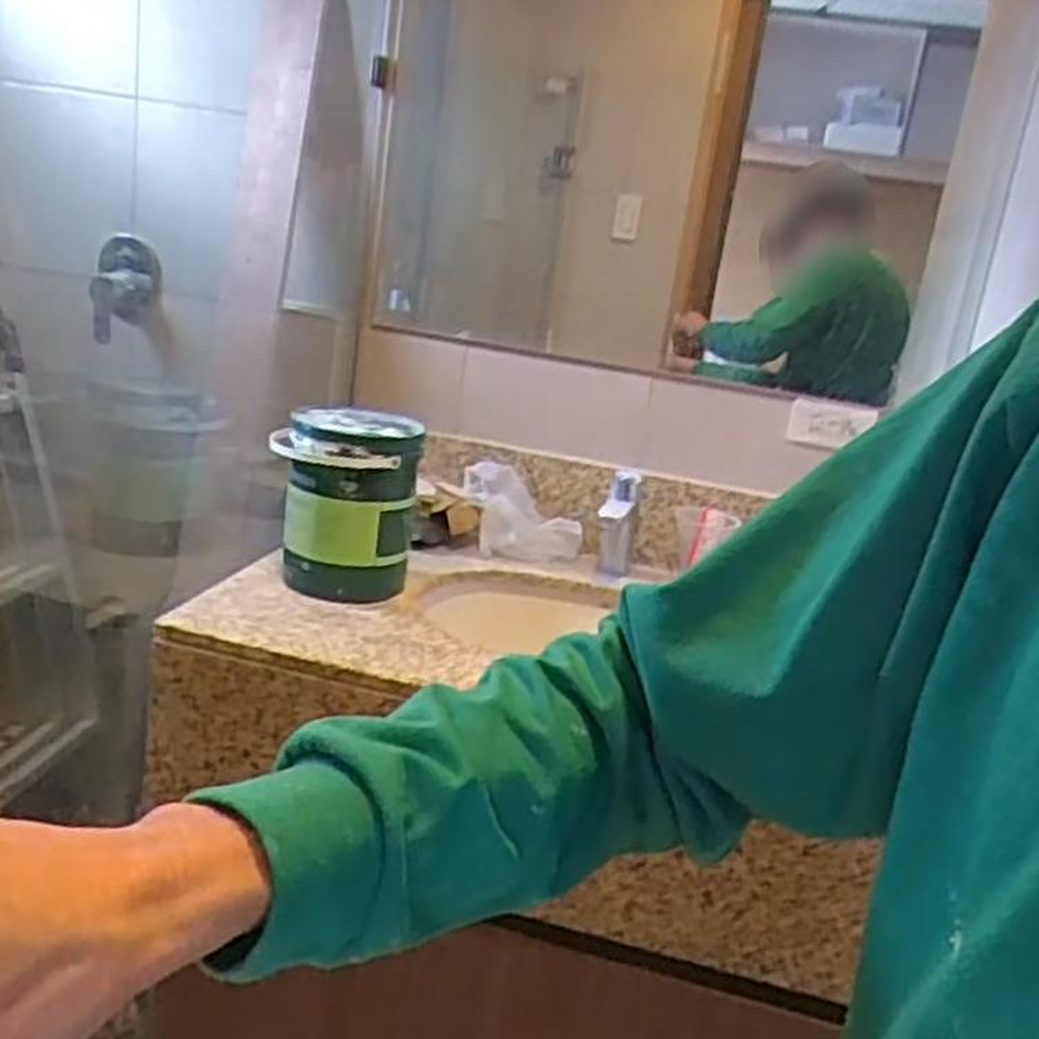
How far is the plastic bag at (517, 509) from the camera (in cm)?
163.1
